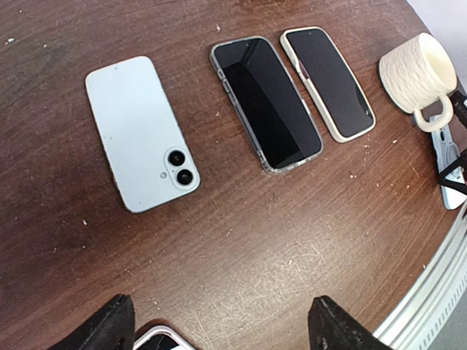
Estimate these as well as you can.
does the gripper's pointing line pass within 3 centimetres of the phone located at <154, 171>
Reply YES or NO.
NO.
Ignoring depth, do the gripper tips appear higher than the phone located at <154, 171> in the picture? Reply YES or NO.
NO.
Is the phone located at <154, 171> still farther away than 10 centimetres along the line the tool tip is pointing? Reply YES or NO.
YES.
